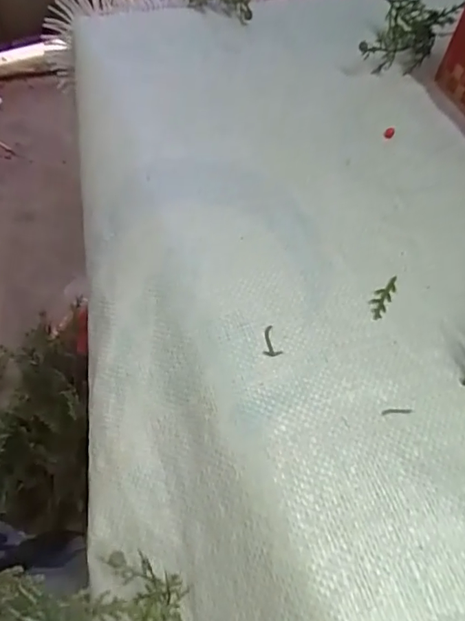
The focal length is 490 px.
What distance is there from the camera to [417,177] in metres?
0.351

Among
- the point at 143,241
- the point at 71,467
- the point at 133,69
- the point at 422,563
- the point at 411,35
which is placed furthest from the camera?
the point at 71,467

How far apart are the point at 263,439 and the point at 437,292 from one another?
0.455 ft

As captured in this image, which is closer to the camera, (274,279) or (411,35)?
(274,279)

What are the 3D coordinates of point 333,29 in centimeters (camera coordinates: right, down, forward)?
(9.6, -26.6, 48.2)

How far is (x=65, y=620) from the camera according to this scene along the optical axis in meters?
0.186

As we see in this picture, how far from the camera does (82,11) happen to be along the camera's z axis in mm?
449

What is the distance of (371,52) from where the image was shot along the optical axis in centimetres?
39.6

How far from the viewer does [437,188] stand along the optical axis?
13.63 inches

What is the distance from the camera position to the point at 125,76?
1.619 feet

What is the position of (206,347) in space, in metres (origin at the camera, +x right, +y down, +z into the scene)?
(-0.014, 0.020, 0.265)

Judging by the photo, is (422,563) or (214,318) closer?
(422,563)

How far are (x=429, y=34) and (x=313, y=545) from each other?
40.6 centimetres

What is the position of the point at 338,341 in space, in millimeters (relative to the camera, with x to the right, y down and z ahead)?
(56, 17, 263)

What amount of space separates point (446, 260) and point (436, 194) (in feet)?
0.202

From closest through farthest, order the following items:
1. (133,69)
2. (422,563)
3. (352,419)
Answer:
(422,563), (352,419), (133,69)

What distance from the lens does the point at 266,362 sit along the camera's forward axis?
10.02 inches

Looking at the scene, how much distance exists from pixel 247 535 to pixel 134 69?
0.431m

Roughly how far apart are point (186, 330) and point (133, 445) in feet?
0.229

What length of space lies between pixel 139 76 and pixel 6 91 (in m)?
1.358

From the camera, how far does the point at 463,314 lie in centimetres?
28.2

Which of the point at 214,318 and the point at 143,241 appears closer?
the point at 214,318

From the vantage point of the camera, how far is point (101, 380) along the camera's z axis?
0.951ft
